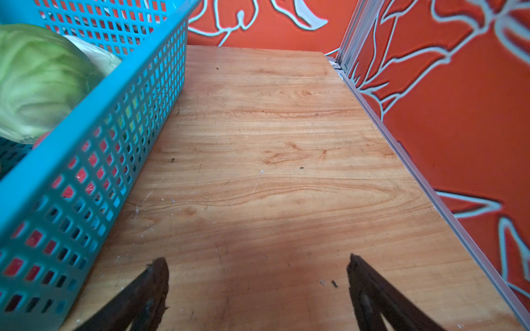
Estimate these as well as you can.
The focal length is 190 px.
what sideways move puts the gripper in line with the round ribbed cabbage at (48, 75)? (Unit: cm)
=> Left 17.0 cm.
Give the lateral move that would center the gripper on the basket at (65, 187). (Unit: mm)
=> Left 96 mm.
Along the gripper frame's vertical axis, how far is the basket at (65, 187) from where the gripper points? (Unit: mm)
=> Up 33 mm.
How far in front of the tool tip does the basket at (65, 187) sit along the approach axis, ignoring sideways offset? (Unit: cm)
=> 1.7 cm.
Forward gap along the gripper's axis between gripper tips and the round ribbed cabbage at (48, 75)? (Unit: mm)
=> 105 mm.
